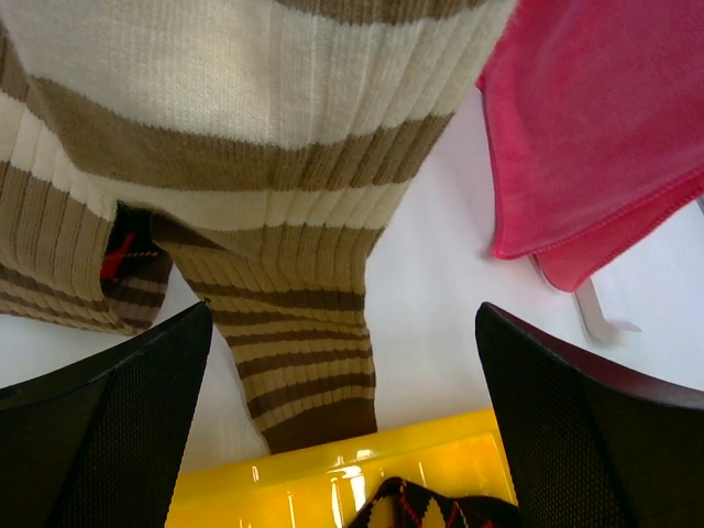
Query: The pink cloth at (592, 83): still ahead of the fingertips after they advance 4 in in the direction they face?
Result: yep
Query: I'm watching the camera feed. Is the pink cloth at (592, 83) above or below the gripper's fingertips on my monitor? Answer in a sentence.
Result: In the photo, the pink cloth at (592, 83) is above the gripper's fingertips.
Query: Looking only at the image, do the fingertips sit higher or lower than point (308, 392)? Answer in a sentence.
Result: The fingertips are higher in the image.
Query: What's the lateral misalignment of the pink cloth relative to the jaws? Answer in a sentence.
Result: The TCP must translate sideways to align with the pink cloth, by 7.5 in right.
